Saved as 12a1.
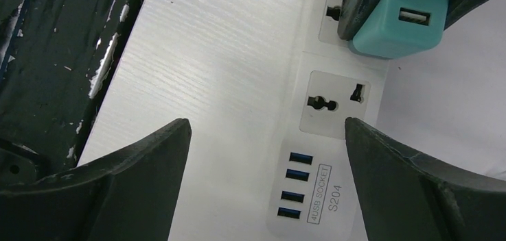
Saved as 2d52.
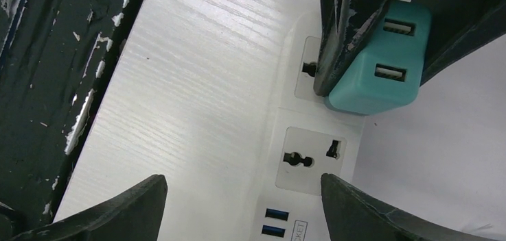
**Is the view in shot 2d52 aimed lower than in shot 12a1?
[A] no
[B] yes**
[A] no

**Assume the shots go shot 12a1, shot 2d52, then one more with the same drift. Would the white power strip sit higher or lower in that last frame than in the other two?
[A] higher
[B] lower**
[B] lower

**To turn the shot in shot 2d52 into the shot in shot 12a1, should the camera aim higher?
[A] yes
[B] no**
[B] no

